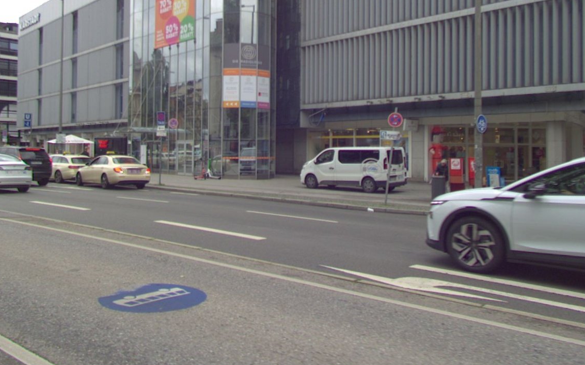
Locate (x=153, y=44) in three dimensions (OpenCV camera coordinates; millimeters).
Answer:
(-9736, -9359, 34795)

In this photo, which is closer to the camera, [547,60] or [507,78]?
[547,60]

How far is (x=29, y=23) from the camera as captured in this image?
67238mm

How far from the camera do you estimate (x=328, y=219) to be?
1209 centimetres

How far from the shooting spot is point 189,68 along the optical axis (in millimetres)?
32353

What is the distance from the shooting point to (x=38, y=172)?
690 inches

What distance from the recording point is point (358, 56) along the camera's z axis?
99.8 ft

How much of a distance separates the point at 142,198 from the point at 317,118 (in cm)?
1854

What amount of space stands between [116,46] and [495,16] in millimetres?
39355

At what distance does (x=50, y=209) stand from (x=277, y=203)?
6.55 m

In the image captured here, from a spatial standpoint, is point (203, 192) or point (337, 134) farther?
point (337, 134)

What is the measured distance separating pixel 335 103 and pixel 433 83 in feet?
20.6

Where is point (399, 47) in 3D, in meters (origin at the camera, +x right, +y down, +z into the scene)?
(5.79, -7.09, 27.97)

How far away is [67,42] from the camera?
58.7 m

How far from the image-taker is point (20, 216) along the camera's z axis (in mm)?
9811

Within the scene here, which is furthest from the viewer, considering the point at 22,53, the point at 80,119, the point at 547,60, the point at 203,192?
the point at 22,53

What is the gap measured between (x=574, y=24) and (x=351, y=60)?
11386mm

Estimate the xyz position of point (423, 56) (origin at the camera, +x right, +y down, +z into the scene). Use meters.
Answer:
(6.95, -6.52, 27.68)

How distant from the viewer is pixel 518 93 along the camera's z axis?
78.2 feet

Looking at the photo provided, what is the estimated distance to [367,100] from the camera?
29443mm

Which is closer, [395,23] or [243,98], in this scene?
[395,23]

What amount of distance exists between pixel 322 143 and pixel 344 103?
5718 mm

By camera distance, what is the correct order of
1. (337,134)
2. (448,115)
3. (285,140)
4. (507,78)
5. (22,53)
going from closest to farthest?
(507,78) < (448,115) < (285,140) < (337,134) < (22,53)
